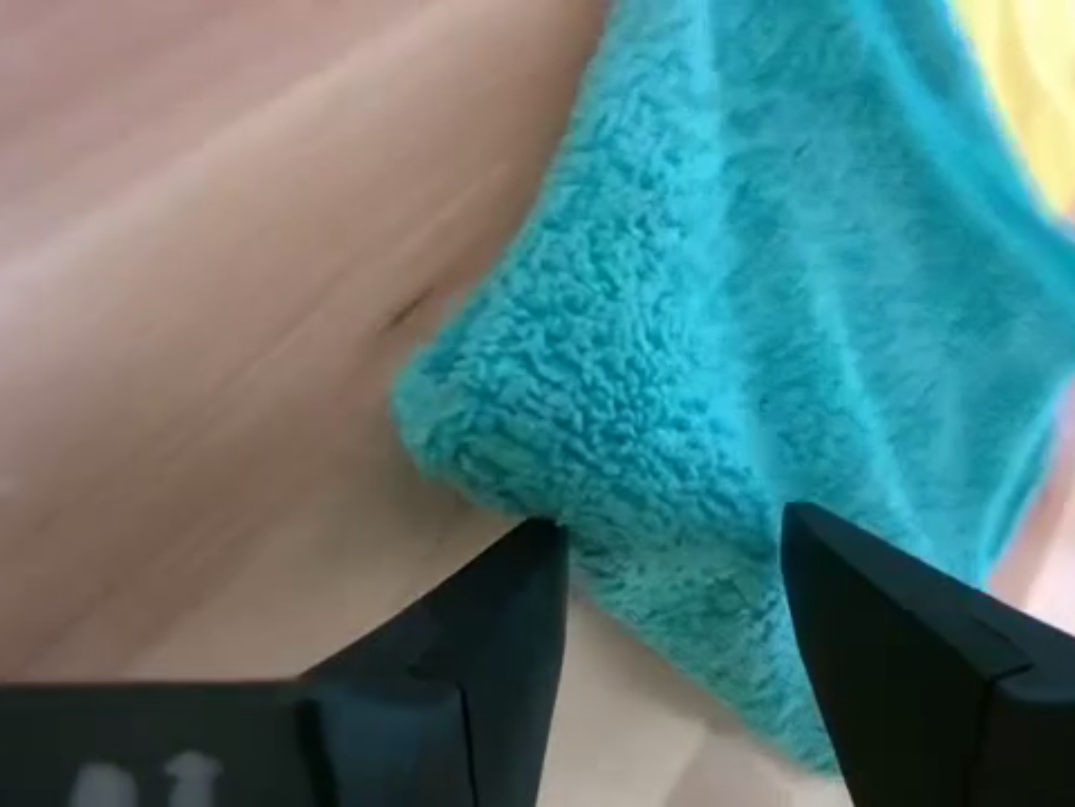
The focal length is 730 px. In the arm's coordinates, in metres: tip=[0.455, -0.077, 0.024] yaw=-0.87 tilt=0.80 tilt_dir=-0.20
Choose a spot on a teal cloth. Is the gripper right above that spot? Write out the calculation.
Teal cloth: at (784, 317)
Going straight down, the gripper lands at: (672, 538)
Gap right in the image: about 0.034 m
Gap up in the image: about 0.040 m
Image right, in the arm's axes = (cos(yaw), sin(yaw)) = (cos(-0.87), sin(-0.87)) = (0.645, -0.764)
Image up, in the arm's axes = (-sin(yaw), cos(yaw)) = (0.764, 0.645)
Move = gap right * image right + gap up * image up = 0.034 * (0.645, -0.764) + 0.040 * (0.764, 0.645) = (0.052, 0.000) m
New position = tip + move = (0.455, -0.077) + (0.052, 0.000) = (0.507, -0.077) m
Distance to move = sqrt(0.052^2 + 0.000^2) = 0.052 m
Lined up (within 0.02 m)? 0.052 >= 0.02, so no
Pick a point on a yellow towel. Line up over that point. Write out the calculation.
Yellow towel: at (1073, 54)
Going straight down, the gripper lands at: (672, 538)
Gap right in the image: about 0.204 m
Gap up in the image: about 0.161 m
Image right, in the arm's axes = (cos(yaw), sin(yaw)) = (cos(-0.87), sin(-0.87)) = (0.645, -0.764)
Image up, in the arm's axes = (-sin(yaw), cos(yaw)) = (0.764, 0.645)
Move = gap right * image right + gap up * image up = 0.204 * (0.645, -0.764) + 0.161 * (0.764, 0.645) = (0.255, -0.052) m
New position = tip + move = (0.455, -0.077) + (0.255, -0.052) = (0.710, -0.129) m
Distance to move = sqrt(0.255^2 + (-0.052)^2) = 0.260 m
Lined up already (within 0.02 m)? 0.260 >= 0.02, so no
